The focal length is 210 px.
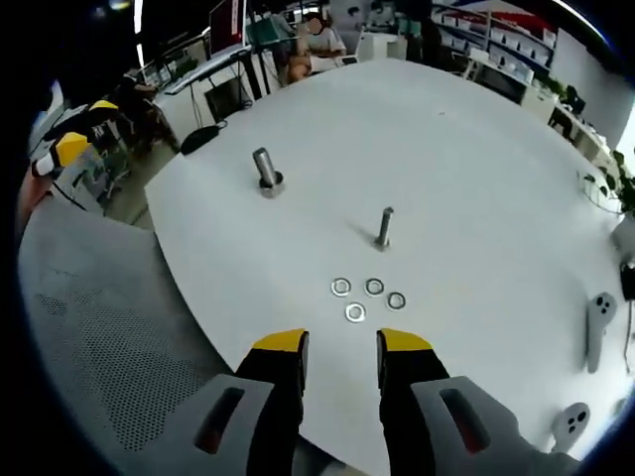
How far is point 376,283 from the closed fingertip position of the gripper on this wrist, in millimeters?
78

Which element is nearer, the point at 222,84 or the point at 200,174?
the point at 200,174

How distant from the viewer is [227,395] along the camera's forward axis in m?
0.049

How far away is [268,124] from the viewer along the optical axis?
0.389 m

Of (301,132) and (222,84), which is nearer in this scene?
(301,132)

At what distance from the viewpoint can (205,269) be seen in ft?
0.729

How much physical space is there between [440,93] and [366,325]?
647mm

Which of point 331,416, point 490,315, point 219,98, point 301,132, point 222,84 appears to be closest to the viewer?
point 331,416

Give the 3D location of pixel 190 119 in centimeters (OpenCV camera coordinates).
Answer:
(-131.1, -109.5, 135.5)

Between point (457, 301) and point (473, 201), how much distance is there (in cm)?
14.7

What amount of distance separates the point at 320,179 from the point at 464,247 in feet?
0.664

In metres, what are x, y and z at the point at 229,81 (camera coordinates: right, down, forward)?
(-1.077, -1.637, 1.527)

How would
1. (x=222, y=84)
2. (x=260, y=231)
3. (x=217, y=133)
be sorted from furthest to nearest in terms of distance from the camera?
1. (x=222, y=84)
2. (x=217, y=133)
3. (x=260, y=231)

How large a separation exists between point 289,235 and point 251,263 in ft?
0.176

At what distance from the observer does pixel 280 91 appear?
1.681ft

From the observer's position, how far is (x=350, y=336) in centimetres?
17.4

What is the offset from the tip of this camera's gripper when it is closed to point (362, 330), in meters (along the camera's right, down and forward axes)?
(0.015, 0.028, 0.049)

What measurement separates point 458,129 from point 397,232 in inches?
12.42

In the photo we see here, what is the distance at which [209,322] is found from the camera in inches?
7.38

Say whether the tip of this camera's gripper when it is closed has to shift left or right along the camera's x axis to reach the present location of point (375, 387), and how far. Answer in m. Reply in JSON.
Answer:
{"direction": "right", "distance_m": 0.026}

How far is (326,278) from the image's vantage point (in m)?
0.206

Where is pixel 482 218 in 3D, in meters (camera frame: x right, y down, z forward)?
(0.196, -0.027, 0.225)

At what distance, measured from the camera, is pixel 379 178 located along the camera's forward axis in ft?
0.889

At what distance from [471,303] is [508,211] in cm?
16.5

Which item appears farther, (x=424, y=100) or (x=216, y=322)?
(x=424, y=100)

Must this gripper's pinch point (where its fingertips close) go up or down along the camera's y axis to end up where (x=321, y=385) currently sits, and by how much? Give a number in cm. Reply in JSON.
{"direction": "down", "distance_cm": 7.4}

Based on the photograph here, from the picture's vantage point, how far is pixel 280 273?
0.698 feet
